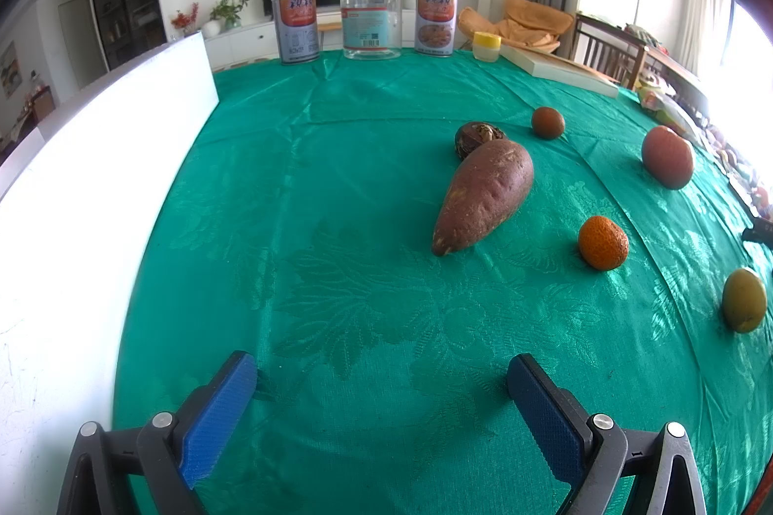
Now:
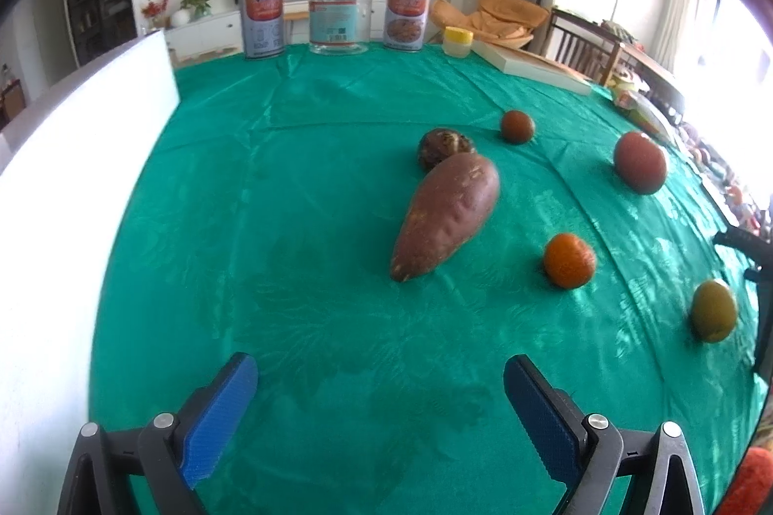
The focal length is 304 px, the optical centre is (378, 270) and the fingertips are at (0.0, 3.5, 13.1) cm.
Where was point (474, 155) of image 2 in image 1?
[508, 141]
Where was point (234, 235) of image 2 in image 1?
[278, 216]
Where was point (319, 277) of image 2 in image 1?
[362, 252]
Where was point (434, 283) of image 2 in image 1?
[474, 260]
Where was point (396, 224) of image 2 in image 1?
[436, 206]
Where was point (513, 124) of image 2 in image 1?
[544, 120]
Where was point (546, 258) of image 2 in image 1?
[580, 241]
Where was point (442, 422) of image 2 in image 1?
[482, 394]
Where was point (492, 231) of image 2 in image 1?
[528, 216]
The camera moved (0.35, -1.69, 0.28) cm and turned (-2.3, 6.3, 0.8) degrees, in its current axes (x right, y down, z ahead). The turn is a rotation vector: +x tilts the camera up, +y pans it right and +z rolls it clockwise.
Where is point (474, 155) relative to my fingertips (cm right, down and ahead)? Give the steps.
Same point in image 1: (508, 141)
Lens distortion: too large to triangulate
Estimated depth: about 14.5 cm
Right of the camera: about 5.0 cm
Down from the camera: about -6.0 cm
From the fingertips = (right, down, depth) - fingertips = (5.0, -6.0, 14.5) - (0.0, 3.5, 13.1) = (5.0, -9.5, 1.4) cm
Between the fingers? no
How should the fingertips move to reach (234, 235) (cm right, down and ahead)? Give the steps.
Same point in image 1: (278, 216)
Lens distortion: small
Without the rotation = (278, 216) rotated by (2.3, -6.3, -0.8) degrees = (238, 202)
Disparity in y = 202 - 235 = -33 px
Pixels from centre = 202 - 270 = -68 px
Depth = (focal length * move down - pixels from centre * move ahead) / disparity = (304 * (-1.69) - (-68) * 0.28) / (-33) = (-513.76 - (-19.04)) / (-33) = -494.72 / (-33) = 15.0 cm
Right of the camera: about -7.7 cm
Down from the camera: about -1.9 cm
From the fingertips = (right, down, depth) - fingertips = (-7.7, -1.9, 15.0) - (0.0, 3.5, 13.1) = (-7.7, -5.4, 1.9) cm
Between the fingers? no
